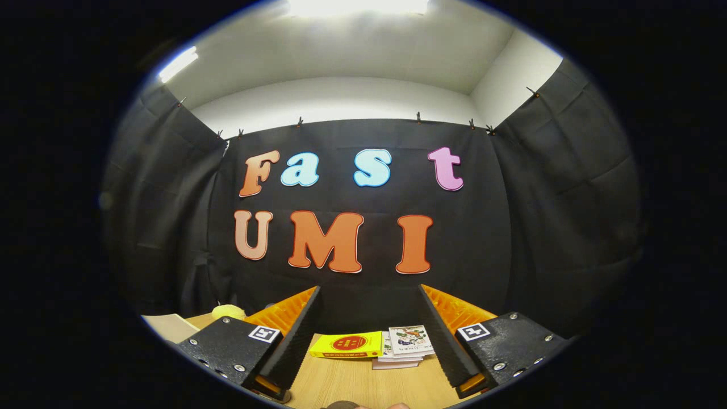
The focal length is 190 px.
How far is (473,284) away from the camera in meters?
0.700

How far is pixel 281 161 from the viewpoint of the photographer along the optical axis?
3.274ft

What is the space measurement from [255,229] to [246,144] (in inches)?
30.26

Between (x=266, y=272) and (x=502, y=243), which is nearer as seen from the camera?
(x=502, y=243)

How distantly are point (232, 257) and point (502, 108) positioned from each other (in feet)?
7.825

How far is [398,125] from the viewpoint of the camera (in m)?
0.949

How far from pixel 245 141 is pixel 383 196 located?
116.8 cm

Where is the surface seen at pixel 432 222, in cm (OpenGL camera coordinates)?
(28.7, -5.8, -81.1)

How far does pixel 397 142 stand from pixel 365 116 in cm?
63.2

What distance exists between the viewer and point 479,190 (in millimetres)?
771

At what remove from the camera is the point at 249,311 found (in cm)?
83.7

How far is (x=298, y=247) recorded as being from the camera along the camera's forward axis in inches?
33.71

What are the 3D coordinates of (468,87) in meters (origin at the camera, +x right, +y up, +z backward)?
(1.075, 1.544, -1.340)

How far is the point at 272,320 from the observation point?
3.20 inches

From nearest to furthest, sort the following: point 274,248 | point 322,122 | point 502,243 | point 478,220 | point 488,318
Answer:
point 488,318 < point 502,243 < point 478,220 < point 274,248 < point 322,122

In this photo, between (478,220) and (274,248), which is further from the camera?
(274,248)

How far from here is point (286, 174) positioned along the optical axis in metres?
0.962

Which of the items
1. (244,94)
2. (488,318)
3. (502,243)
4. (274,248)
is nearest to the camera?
(488,318)

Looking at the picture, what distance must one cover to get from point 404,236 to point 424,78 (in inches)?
74.48

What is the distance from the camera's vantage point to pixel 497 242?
0.666 m

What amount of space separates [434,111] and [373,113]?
562 mm

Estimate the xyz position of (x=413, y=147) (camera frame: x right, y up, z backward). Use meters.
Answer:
(0.231, 0.384, -0.897)

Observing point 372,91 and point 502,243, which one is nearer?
point 502,243
